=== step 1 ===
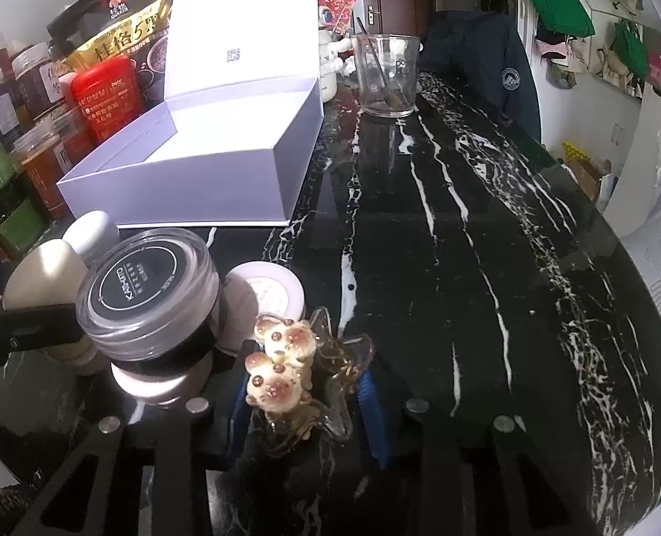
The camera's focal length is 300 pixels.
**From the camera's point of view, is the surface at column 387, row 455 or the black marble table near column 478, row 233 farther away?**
The black marble table near column 478, row 233

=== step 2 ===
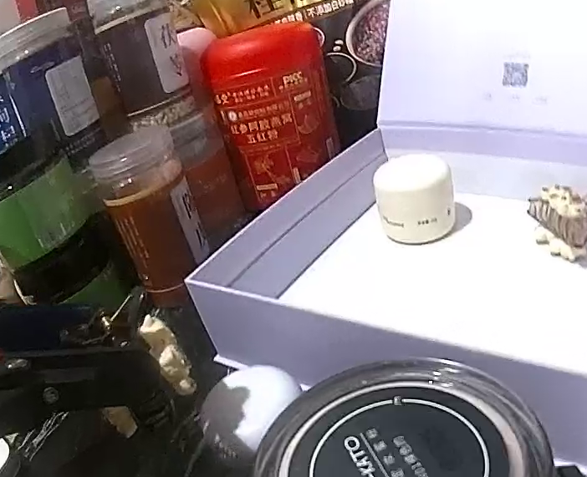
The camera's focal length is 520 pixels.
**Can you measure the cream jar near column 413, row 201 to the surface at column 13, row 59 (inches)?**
Approximately 12 in

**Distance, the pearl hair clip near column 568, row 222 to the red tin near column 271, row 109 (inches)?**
Approximately 9 in

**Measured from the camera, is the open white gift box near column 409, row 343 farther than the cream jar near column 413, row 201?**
No

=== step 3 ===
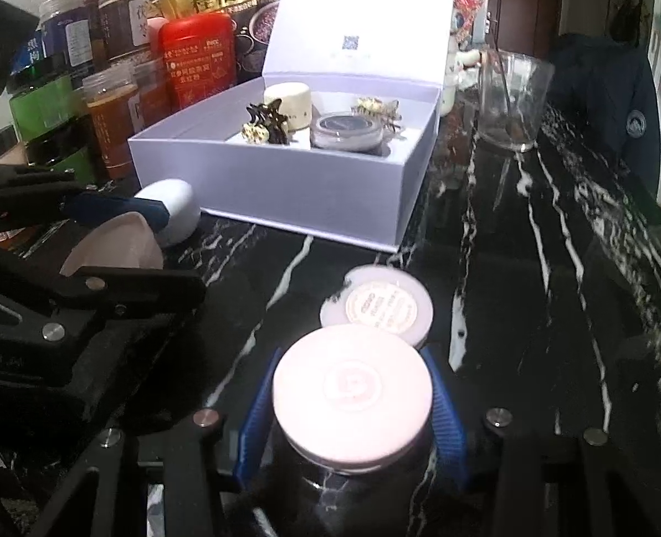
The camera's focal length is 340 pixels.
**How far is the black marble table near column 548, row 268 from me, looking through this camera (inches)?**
Approximately 7 in

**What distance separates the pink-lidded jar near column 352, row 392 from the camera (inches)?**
Approximately 4 in

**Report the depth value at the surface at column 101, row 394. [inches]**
Approximately 5 in

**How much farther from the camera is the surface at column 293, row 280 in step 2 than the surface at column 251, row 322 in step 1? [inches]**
8 in

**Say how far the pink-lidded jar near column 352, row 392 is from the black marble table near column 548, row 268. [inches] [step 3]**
Approximately 7 in

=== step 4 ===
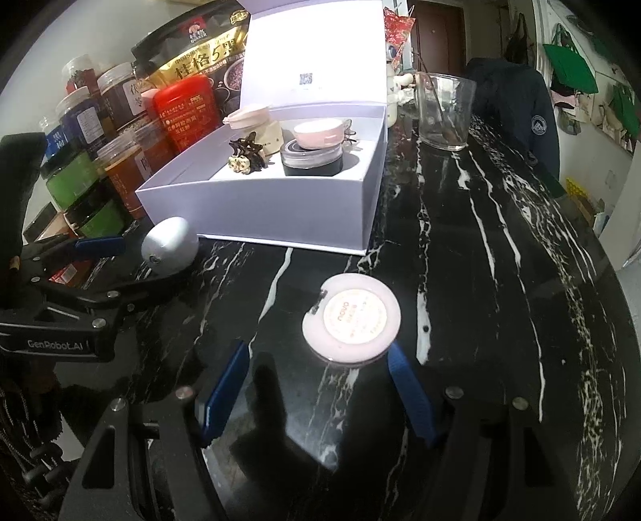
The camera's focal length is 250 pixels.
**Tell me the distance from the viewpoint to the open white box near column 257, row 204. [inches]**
Approximately 6 in

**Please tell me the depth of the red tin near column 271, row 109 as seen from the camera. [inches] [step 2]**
Approximately 16 in

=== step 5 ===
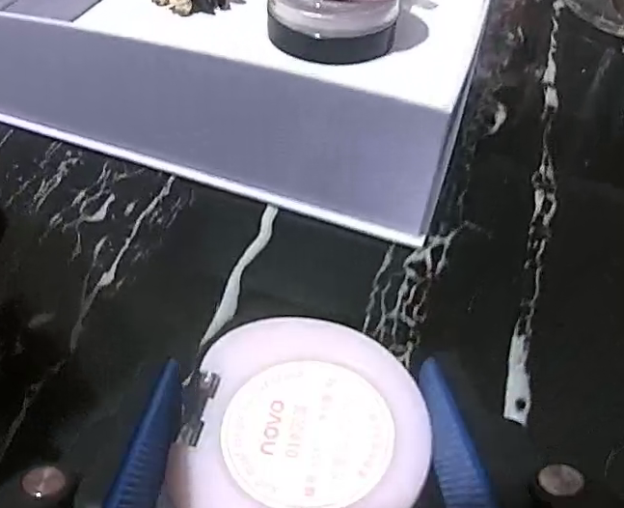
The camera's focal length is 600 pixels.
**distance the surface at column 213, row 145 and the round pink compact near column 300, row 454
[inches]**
Approximately 5 in

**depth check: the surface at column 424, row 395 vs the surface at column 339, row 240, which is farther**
The surface at column 339, row 240

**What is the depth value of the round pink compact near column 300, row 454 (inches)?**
Approximately 4 in

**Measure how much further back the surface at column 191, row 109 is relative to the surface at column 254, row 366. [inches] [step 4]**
Approximately 6 in

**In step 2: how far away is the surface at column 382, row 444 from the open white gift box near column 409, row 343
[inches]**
Approximately 4 in

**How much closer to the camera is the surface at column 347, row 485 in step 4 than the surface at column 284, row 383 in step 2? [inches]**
5 in

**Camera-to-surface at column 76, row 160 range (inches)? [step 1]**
Approximately 11 in

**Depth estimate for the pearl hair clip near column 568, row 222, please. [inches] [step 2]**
Approximately 11 in

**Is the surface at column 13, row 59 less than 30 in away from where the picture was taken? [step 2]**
Yes

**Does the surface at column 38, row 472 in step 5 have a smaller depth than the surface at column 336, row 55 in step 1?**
Yes

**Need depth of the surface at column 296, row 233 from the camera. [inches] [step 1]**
Approximately 8 in

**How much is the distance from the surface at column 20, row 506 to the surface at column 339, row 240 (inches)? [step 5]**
Approximately 6 in

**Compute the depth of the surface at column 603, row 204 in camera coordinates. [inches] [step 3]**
Approximately 10 in

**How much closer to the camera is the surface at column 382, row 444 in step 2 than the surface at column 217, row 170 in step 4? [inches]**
8 in

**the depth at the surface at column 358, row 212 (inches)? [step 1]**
Approximately 8 in

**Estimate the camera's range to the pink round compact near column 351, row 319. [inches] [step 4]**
Approximately 5 in

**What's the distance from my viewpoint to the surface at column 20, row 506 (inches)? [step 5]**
Approximately 3 in

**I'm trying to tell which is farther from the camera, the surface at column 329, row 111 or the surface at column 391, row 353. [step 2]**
The surface at column 329, row 111

